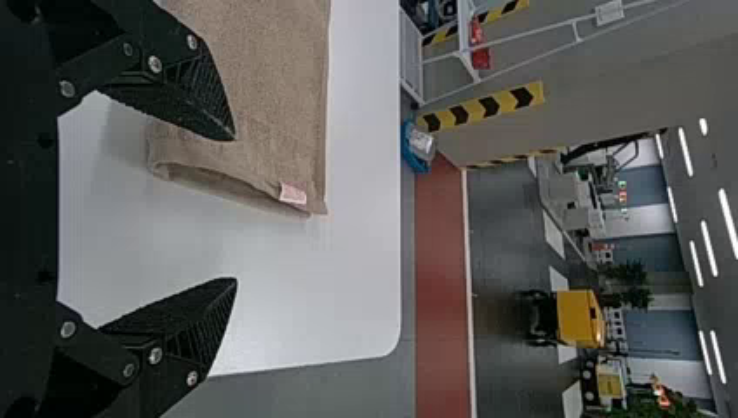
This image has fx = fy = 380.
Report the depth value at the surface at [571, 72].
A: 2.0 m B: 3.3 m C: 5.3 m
A
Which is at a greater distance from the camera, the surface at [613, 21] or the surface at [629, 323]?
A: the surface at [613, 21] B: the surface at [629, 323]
B
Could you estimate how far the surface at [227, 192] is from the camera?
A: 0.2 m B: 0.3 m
B
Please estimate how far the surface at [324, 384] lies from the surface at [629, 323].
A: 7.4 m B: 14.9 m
B
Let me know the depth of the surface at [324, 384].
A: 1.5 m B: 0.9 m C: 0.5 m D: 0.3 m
A
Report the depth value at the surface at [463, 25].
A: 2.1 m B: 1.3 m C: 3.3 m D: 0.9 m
A
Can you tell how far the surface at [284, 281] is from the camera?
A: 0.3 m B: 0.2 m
A
